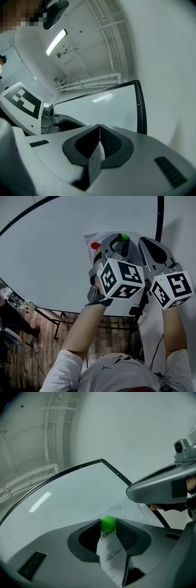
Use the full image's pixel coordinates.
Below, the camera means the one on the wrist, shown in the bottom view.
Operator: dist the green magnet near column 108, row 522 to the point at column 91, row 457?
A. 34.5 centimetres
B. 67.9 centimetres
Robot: B
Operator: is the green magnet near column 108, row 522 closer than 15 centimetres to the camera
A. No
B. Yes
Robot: B
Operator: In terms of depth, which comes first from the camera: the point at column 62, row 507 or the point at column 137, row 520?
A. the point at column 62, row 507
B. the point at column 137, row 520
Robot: B
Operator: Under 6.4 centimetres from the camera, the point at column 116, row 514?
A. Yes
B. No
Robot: B
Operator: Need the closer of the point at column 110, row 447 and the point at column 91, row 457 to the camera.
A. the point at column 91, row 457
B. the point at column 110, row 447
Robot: B
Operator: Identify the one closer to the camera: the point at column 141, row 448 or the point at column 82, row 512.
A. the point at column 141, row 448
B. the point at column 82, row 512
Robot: B
